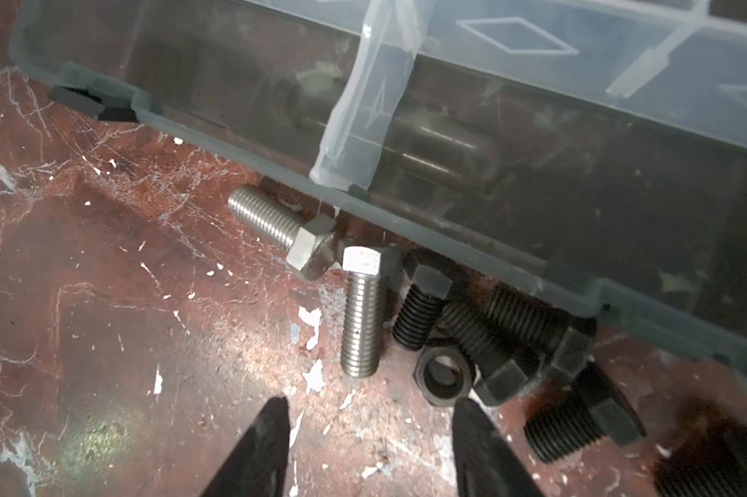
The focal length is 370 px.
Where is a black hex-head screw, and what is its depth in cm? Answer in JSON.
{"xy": [594, 411], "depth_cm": 11.5}
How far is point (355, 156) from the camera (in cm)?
12.3
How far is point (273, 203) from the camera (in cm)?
15.4
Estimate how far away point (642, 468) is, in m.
0.129
